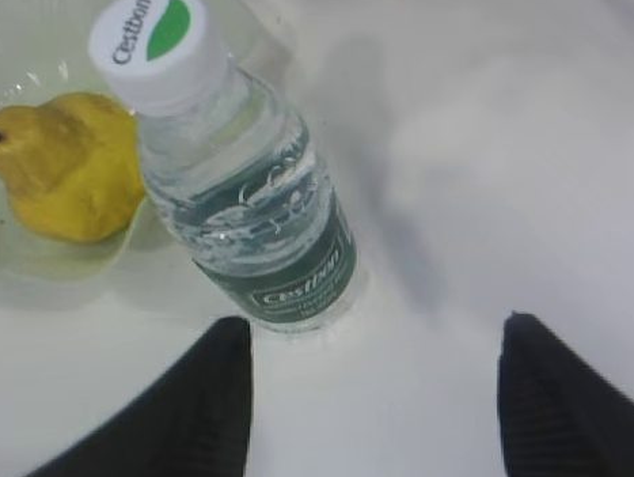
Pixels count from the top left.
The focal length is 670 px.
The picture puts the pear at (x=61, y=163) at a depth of 309 millimetres.
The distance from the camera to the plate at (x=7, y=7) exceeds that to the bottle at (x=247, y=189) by 187 millimetres.
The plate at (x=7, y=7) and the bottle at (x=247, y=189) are 273 millimetres apart.
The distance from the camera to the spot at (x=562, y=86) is 344 millimetres.
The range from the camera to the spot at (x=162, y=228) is 359 millimetres.
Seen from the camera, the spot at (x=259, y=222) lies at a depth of 218 millimetres.
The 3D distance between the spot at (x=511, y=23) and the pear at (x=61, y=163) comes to 250 millimetres.
